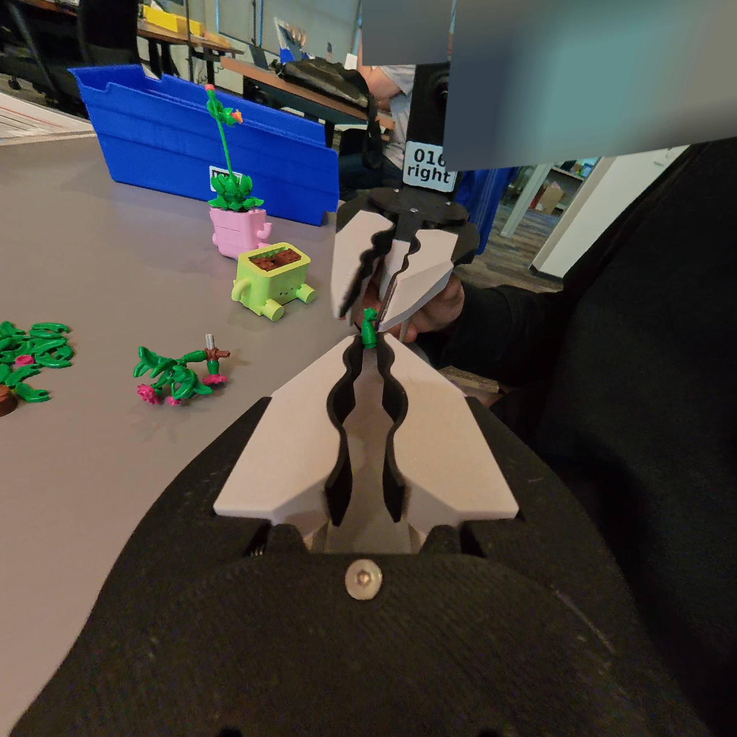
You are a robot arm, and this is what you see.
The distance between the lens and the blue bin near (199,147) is 37.7 centimeters.
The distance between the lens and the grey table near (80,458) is 15.7 centimeters.
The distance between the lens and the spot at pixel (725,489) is 14.7 centimeters.
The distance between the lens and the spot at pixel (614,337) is 20.7 centimeters.
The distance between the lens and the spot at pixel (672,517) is 15.4 centimeters.
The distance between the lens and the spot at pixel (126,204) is 35.8 centimeters.
